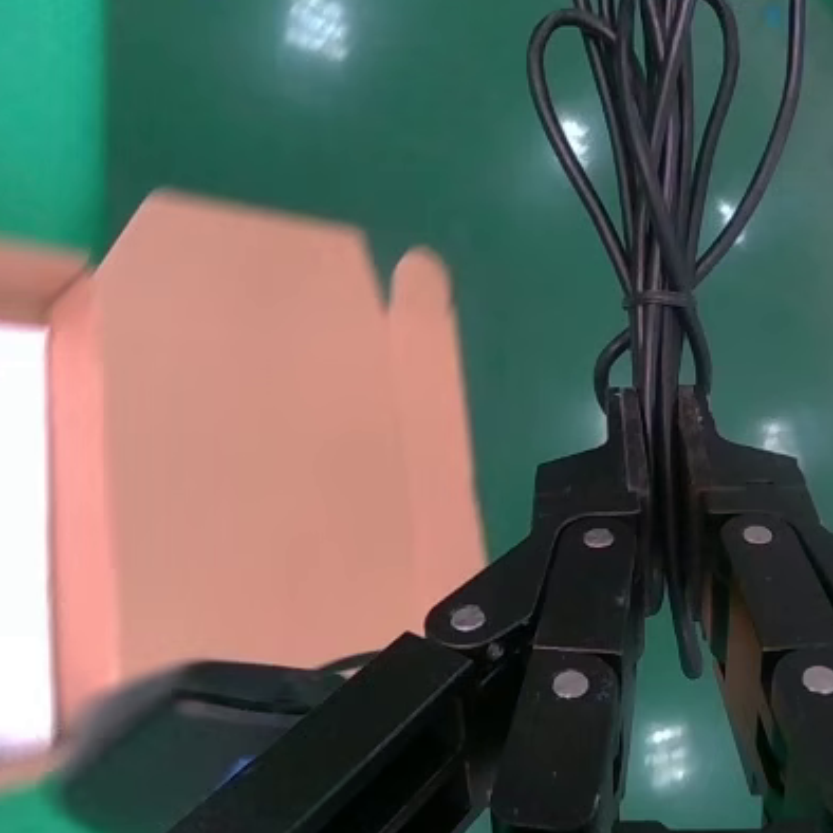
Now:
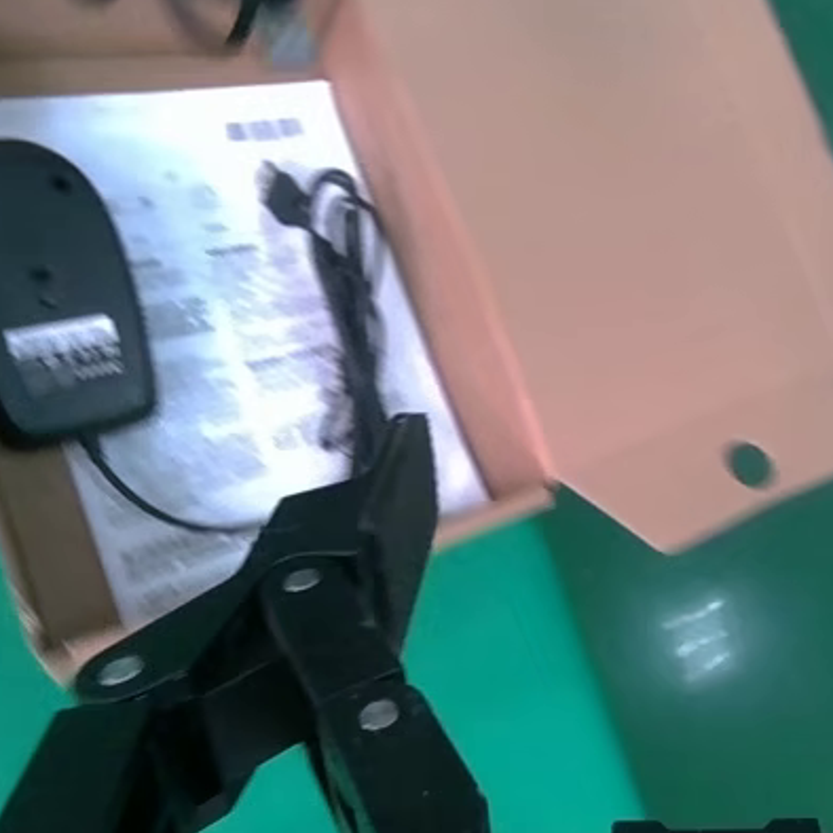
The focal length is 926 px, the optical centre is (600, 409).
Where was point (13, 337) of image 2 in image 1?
out of view
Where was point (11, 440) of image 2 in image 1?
out of view
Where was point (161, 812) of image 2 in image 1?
on the gripper
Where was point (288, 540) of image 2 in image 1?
on the gripper
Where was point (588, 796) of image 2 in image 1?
out of view
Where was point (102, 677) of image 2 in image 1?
on the gripper
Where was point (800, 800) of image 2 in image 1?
out of view
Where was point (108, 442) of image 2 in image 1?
out of view
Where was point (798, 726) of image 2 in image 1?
out of view
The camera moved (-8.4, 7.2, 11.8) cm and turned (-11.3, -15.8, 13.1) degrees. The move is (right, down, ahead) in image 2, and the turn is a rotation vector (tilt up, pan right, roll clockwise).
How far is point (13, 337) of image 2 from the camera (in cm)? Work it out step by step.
Same point in image 1: out of view, so can't triangulate
Estimated depth ≈ 28.9 cm
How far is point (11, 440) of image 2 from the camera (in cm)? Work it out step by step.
Same point in image 1: out of view, so can't triangulate
Estimated depth ≈ 29.2 cm
